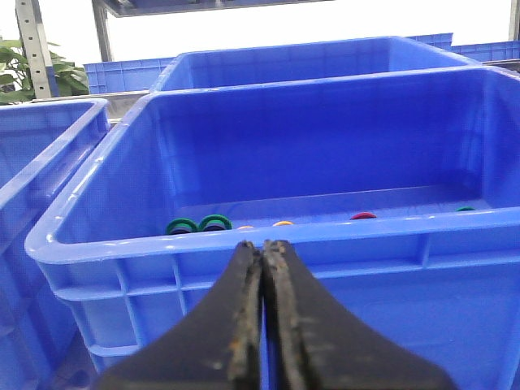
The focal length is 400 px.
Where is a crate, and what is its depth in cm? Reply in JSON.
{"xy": [369, 56], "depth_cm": 76.0}
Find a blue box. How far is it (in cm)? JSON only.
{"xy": [41, 332], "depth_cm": 29.7}
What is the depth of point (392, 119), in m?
0.503
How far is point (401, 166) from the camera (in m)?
0.534
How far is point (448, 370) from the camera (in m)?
0.269
